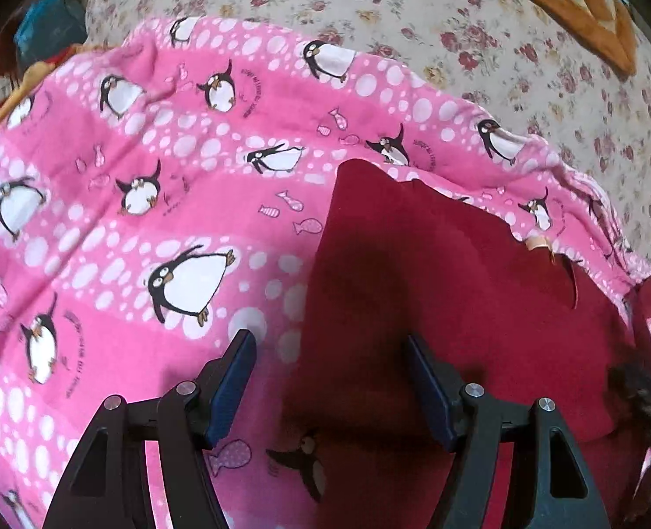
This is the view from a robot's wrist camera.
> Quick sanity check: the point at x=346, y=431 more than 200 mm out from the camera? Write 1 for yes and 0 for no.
0
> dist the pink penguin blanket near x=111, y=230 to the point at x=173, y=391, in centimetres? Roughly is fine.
approx 15 cm
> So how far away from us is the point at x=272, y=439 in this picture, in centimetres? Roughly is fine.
10 cm, roughly.
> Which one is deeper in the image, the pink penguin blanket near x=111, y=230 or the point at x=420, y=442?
The pink penguin blanket near x=111, y=230, I'd say.
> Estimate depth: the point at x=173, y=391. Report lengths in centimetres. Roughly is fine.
That's 7 cm.
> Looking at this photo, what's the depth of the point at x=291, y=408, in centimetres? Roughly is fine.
Approximately 10 cm.
